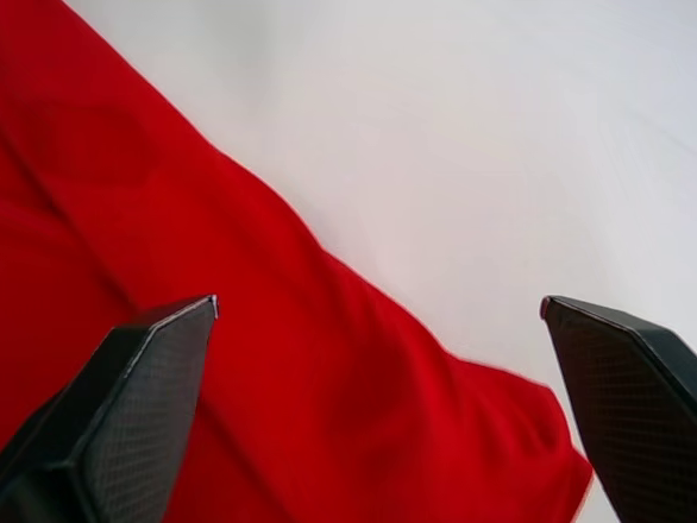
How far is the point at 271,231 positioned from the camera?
0.526 feet

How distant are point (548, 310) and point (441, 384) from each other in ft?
0.163

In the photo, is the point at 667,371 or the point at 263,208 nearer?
the point at 667,371

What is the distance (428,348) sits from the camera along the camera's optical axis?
0.146m

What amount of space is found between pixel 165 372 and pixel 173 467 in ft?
0.056

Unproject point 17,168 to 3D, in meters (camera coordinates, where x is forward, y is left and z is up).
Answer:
(0.164, 0.117, 0.033)

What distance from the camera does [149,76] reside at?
19.4cm

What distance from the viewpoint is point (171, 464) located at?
78 millimetres

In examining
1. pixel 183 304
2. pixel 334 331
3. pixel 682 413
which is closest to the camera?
pixel 682 413

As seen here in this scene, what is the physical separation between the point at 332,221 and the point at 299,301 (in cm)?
3.6

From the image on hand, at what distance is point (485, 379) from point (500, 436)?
1.8cm

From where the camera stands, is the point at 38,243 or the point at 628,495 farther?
the point at 38,243

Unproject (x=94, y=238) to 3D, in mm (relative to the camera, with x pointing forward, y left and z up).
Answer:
(154, 84, 8)

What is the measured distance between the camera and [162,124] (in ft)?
0.588

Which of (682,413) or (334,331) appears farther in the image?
(334,331)

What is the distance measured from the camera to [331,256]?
16.4 centimetres

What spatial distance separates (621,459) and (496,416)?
0.066 meters

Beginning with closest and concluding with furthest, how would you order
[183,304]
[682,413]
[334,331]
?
[682,413], [183,304], [334,331]

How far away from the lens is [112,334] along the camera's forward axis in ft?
0.239

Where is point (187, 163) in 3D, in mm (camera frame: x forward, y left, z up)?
(172, 59, 36)

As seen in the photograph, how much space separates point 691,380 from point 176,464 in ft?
0.266

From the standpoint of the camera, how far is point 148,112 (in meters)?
0.181

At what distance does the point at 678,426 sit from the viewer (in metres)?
0.061
